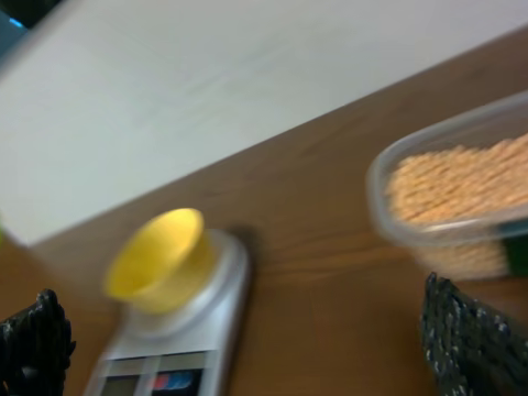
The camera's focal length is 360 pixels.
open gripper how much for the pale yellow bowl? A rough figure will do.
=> approximately 98 mm
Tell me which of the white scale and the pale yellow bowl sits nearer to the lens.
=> the white scale
